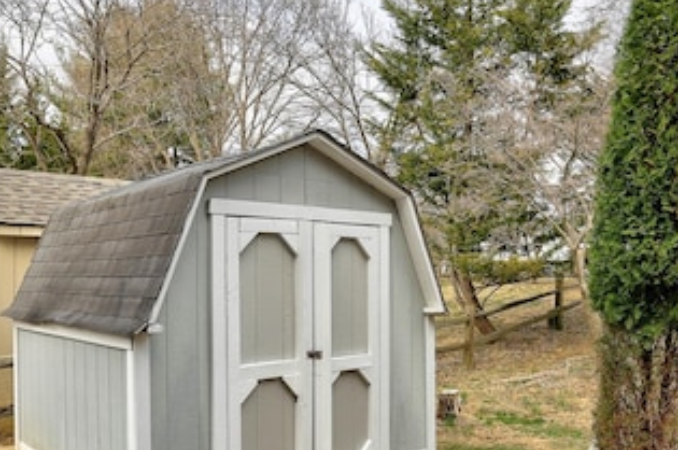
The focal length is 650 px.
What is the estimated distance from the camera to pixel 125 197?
5160mm

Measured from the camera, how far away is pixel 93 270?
16.1 ft

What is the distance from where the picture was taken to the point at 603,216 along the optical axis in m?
4.50

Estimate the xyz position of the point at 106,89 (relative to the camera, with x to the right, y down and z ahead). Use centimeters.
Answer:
(-578, -330, 1709)

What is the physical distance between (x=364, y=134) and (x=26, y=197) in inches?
343

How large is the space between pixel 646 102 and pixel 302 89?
1303 centimetres

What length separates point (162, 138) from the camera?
1881 centimetres

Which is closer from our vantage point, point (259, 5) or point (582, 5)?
point (582, 5)

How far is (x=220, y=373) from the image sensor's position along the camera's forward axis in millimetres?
4313

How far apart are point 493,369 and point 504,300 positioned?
14.9ft

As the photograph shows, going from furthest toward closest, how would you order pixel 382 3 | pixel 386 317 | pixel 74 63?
pixel 74 63
pixel 382 3
pixel 386 317

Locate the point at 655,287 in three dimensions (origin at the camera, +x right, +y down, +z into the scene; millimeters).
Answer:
(2107, 419, 4185)

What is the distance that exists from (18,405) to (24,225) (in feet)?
6.34

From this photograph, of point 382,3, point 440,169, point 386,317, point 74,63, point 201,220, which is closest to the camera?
point 201,220

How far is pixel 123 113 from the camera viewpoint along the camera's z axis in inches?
725

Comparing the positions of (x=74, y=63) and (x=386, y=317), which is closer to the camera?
(x=386, y=317)

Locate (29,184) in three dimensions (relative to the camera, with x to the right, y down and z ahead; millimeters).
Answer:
(-3649, -444, 7962)

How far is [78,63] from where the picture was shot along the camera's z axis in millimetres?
17937

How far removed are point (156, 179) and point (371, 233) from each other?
1.70 meters

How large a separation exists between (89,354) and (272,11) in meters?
14.9

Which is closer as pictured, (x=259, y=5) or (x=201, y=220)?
(x=201, y=220)

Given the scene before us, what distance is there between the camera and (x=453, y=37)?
13479mm

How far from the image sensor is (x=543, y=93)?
1155 centimetres
